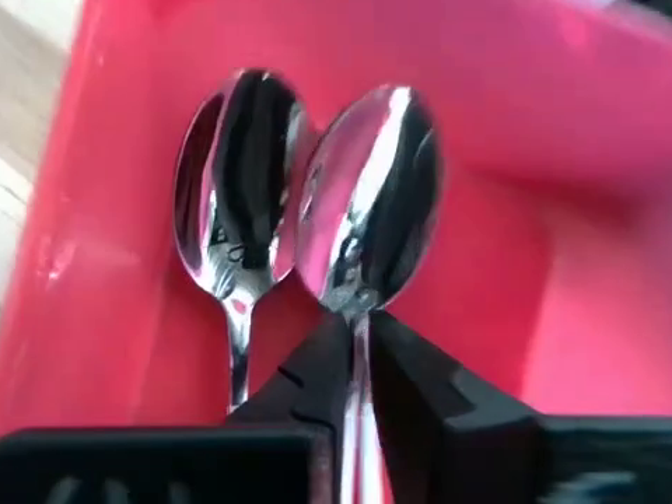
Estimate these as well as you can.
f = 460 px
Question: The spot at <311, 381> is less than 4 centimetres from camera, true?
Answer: no

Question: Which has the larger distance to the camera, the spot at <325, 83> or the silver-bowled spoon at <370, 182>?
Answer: the spot at <325, 83>

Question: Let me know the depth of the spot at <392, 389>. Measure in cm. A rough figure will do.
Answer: about 8 centimetres

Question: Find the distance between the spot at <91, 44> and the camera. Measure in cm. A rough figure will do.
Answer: about 11 centimetres

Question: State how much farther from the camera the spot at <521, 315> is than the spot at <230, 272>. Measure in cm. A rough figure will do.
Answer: about 3 centimetres

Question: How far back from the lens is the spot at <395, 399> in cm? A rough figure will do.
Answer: about 8 centimetres

